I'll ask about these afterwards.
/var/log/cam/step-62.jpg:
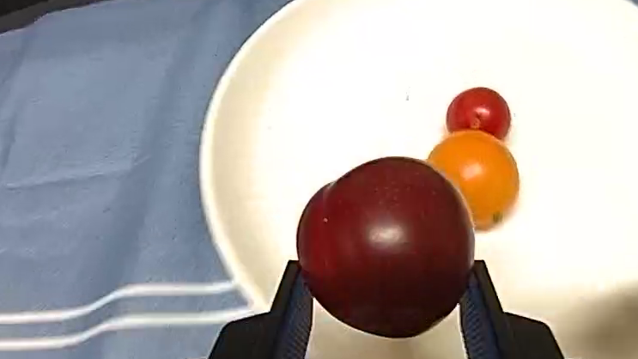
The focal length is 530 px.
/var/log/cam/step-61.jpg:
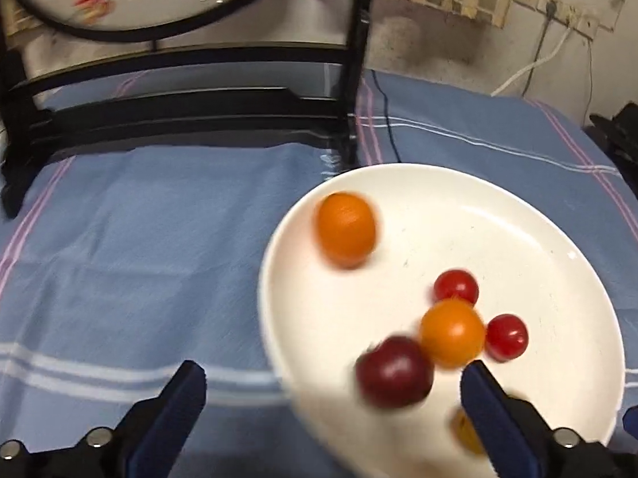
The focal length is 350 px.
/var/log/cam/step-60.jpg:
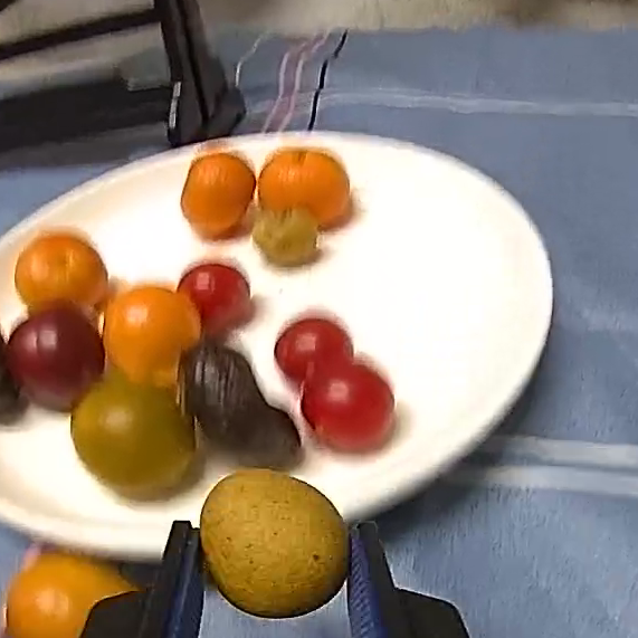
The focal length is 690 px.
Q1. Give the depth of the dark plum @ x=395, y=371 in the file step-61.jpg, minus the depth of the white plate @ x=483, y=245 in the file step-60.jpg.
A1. -12.2 cm.

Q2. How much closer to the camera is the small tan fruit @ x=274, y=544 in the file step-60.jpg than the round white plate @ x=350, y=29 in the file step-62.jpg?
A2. 17.3 cm.

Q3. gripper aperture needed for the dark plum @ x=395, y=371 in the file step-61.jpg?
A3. 3.8 cm.

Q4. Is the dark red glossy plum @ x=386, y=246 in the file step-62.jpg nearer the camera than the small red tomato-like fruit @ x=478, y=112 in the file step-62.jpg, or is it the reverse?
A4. The dark red glossy plum.

